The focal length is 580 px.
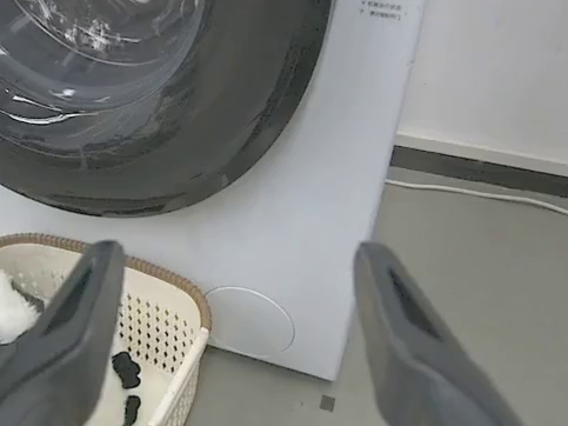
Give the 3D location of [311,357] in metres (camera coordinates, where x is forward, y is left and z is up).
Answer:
(0.664, -0.029, -0.164)

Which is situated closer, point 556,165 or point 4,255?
point 4,255

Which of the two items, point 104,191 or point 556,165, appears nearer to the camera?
point 104,191

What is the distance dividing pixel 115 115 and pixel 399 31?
0.254 m

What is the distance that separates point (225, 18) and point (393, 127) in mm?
158

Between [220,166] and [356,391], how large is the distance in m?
0.369

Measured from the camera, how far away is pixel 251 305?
63.6 centimetres

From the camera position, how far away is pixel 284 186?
0.532 meters

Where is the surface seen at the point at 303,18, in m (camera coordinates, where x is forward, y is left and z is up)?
(0.394, -0.012, 0.131)

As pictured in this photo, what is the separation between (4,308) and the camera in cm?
57.9

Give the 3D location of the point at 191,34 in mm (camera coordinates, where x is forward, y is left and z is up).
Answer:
(483, 79, 150)

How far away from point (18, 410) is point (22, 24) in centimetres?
55.6

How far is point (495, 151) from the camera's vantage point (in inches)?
41.35

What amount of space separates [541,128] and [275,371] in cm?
62.2

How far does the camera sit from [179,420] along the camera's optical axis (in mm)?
581

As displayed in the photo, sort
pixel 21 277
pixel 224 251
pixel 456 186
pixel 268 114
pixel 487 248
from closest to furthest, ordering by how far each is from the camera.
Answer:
pixel 268 114 < pixel 224 251 < pixel 21 277 < pixel 487 248 < pixel 456 186

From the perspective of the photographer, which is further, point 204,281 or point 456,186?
point 456,186

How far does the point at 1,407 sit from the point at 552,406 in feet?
2.524

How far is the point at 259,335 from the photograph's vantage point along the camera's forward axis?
663 millimetres

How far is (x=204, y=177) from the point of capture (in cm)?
49.1

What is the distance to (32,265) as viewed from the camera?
0.654m

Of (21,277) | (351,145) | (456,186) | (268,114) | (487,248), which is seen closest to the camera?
(268,114)

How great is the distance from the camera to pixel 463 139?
41.48 inches
